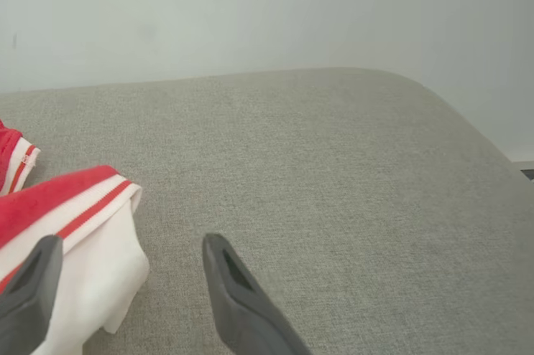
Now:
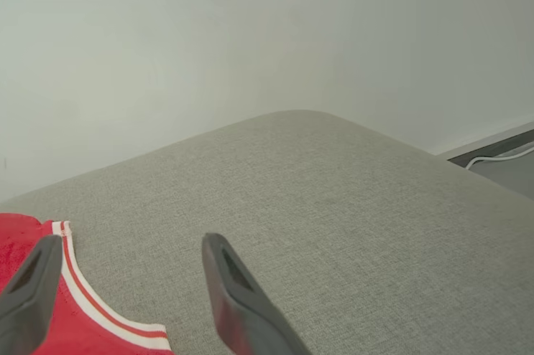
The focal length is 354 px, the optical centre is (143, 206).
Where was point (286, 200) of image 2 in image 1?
[379, 223]
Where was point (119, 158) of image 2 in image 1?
[155, 62]
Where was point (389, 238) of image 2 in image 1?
[508, 335]
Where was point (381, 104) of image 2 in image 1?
[483, 87]
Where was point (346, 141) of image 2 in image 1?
[467, 148]
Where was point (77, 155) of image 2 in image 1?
[104, 44]
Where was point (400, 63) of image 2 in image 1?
[531, 44]
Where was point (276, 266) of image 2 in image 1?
[351, 334]
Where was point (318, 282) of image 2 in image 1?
out of view
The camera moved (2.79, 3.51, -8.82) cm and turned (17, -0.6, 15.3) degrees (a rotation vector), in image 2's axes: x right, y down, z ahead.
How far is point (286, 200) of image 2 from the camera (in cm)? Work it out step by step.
In image 1: (379, 223)
Lens distortion: small
With the camera's turn undone = (379, 223) rotated by (-17, 0.6, -15.3) degrees = (402, 264)
Shift in x = 402 - 286 = 116 px
Pixels from centre = 402 - 143 = 259 px
Depth = (focal length · move right - pixels from centre · move ahead) / shift = (354 · 2.79 - 259 · (-8.82)) / 116 = (987.66 - (-2284.38)) / 116 = 3272.04 / 116 = 28.2 cm
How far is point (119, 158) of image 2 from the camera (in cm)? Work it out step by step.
In image 1: (155, 62)
Lens distortion: small
With the camera's turn undone = (155, 62) rotated by (-17, 0.6, -15.3) degrees = (135, 174)
Shift in x = 135 - 119 = 16 px
Pixels from centre = 135 - 143 = -8 px
Depth = (focal length · move right - pixels from centre · move ahead) / shift = (354 · 2.79 - (-8) · (-8.82)) / 16 = (987.66 - 70.56) / 16 = 917.1 / 16 = 57.3 cm
